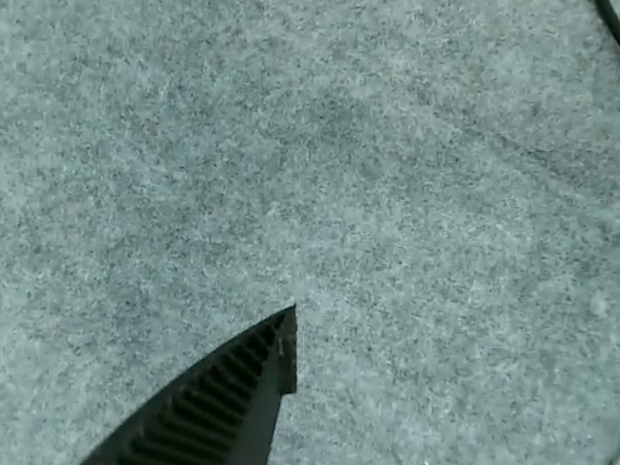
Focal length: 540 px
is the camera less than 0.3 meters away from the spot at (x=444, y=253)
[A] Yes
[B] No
[A] Yes
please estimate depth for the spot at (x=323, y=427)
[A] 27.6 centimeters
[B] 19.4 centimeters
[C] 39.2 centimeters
[B] 19.4 centimeters
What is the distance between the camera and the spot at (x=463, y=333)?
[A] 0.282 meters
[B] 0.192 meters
[B] 0.192 meters
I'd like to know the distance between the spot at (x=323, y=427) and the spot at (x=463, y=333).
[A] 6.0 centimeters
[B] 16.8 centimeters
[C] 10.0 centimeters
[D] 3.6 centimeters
[A] 6.0 centimeters
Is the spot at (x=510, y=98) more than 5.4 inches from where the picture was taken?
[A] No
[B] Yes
[B] Yes
